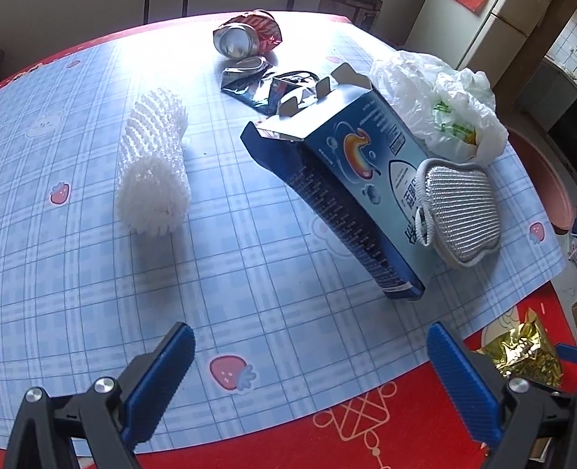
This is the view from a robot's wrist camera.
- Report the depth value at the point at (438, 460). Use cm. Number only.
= 15.3
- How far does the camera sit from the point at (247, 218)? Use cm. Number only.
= 23.3
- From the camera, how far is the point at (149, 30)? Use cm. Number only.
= 39.3
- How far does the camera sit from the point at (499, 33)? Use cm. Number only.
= 93.2
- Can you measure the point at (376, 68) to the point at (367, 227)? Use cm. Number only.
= 25.8
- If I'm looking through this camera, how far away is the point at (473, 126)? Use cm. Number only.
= 25.0
